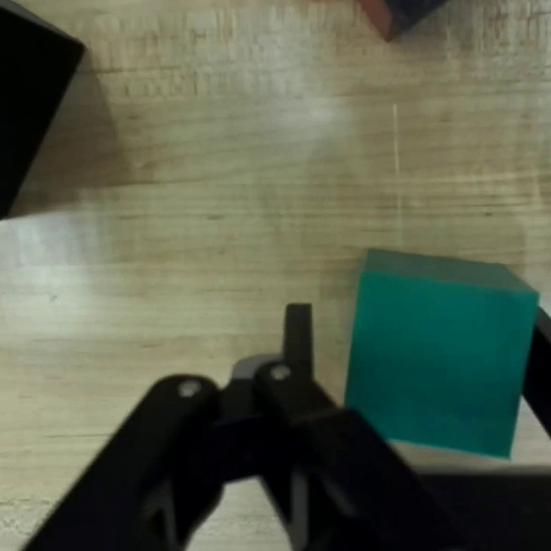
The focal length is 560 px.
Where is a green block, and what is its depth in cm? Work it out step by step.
Pixel: (442, 360)
Opposite edges: (351, 336), (525, 366)
Apparent size = sqrt((525 - 351)**2 + (366 - 336)**2) = 177 px
Physical size ~ 4.3 cm
Distance from the camera = focal length * physical size / apparent size = 560 * 4.3 / 177 = 13.6 cm
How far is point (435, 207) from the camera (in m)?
0.184
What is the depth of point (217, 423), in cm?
11.1
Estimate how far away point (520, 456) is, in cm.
19.9
